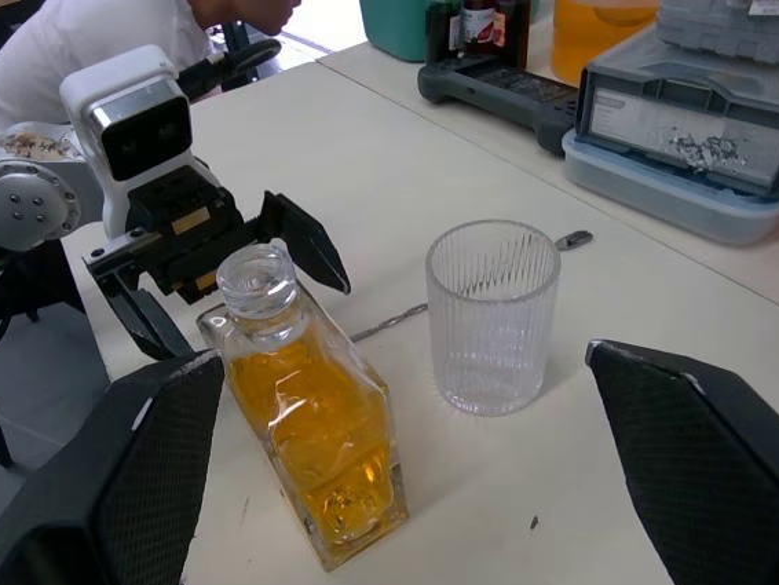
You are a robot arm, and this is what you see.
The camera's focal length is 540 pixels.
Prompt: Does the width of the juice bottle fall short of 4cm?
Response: no

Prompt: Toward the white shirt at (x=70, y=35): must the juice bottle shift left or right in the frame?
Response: left

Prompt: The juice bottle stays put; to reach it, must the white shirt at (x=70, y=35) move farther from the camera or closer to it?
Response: closer

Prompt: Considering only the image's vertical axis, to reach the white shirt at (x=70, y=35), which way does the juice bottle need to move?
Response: up

